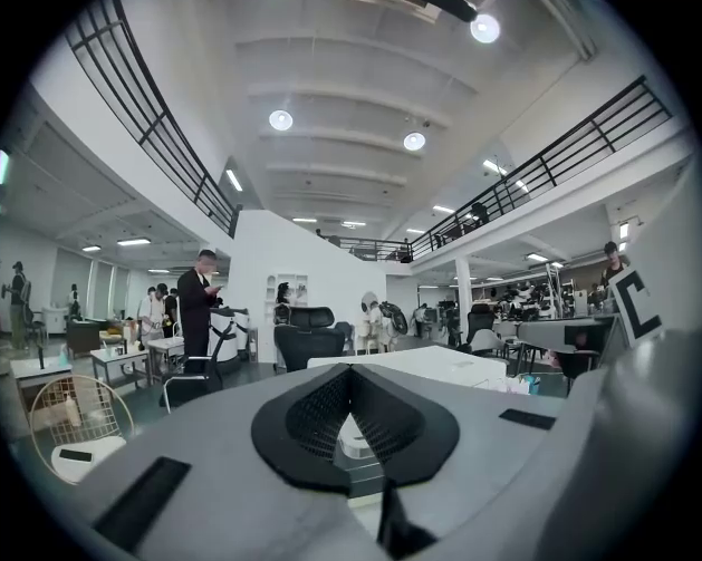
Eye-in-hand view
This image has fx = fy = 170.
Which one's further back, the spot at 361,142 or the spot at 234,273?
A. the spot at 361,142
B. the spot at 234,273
A
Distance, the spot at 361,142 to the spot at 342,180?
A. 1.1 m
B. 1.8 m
B
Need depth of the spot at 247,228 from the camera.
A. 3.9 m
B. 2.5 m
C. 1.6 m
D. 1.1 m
A
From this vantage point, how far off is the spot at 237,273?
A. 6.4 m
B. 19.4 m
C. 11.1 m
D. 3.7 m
D
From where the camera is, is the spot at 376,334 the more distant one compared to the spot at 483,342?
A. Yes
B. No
A
